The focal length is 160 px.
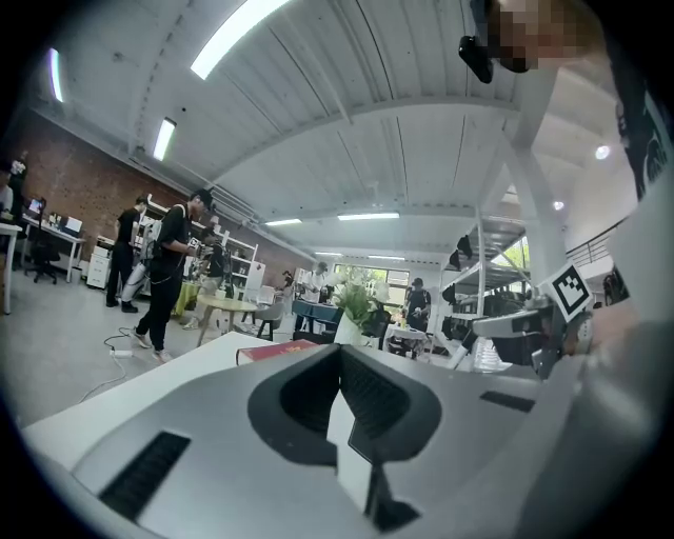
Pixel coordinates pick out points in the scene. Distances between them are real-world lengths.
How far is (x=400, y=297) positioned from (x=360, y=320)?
4404 millimetres

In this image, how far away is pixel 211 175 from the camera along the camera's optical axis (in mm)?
2584

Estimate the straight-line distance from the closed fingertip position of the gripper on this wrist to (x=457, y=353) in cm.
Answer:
22.7

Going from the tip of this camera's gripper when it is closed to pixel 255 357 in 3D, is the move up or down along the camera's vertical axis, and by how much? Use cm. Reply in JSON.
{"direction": "down", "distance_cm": 16.2}

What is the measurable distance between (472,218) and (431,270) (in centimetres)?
219.2

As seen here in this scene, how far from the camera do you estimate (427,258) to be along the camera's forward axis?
4.296 meters

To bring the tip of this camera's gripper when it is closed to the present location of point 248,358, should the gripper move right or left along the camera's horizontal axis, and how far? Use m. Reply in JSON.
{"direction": "left", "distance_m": 0.225}

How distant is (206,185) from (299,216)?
2384 millimetres

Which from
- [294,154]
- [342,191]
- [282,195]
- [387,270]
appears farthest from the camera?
[387,270]

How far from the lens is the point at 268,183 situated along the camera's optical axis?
2833mm

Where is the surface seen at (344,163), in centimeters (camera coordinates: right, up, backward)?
(8.7, 158.9, -214.1)

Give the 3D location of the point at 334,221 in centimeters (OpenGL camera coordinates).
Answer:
(-12.2, 122.3, -399.6)

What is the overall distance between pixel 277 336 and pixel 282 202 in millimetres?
3009

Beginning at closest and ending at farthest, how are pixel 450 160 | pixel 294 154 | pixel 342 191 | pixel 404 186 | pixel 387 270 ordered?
pixel 450 160, pixel 294 154, pixel 404 186, pixel 342 191, pixel 387 270

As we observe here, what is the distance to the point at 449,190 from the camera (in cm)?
212.6

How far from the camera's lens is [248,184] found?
2.899 meters

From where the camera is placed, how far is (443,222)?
2.999 meters

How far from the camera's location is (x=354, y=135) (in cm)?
161.8

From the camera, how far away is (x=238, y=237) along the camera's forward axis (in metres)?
3.912

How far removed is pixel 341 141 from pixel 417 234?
2924mm

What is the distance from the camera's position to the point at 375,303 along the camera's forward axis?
0.360 m

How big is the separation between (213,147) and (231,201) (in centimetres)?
160.4

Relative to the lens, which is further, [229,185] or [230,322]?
[229,185]

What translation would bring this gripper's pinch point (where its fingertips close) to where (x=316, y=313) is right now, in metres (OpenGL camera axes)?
(-0.370, -0.655, -2.367)

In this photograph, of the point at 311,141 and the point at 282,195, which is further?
the point at 282,195

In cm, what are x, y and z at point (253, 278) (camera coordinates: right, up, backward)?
(-241.3, -26.7, -415.8)
